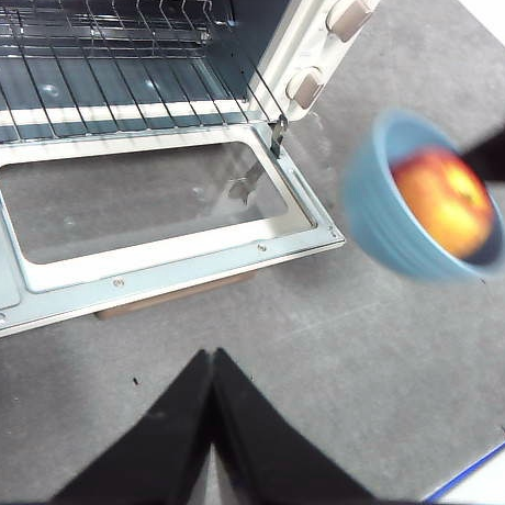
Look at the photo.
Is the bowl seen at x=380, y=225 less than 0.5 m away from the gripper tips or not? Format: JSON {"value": true}
